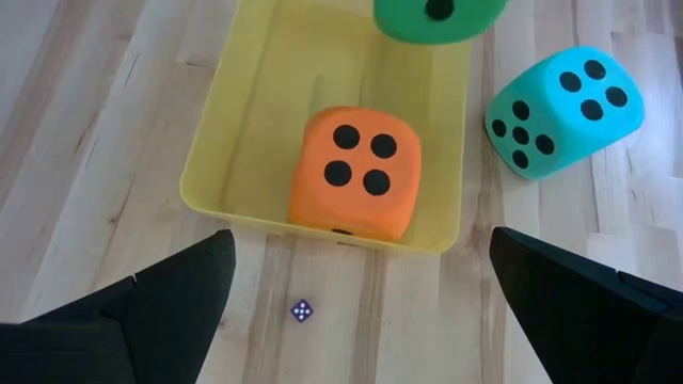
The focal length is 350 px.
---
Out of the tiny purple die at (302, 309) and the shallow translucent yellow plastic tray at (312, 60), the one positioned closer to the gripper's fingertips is the tiny purple die.
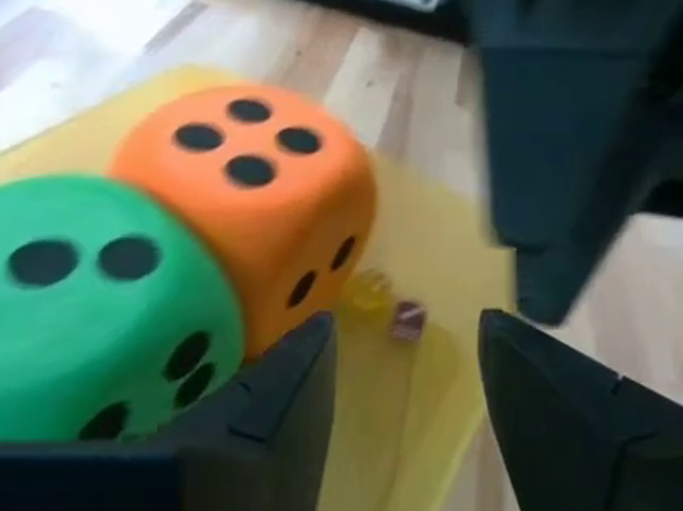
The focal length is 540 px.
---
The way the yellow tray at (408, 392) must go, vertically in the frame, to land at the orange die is up.
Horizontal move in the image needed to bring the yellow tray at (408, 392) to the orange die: left.
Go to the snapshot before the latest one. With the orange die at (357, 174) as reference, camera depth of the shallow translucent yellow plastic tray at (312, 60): farther.
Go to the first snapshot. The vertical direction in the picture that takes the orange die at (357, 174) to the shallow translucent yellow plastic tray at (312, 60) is up.
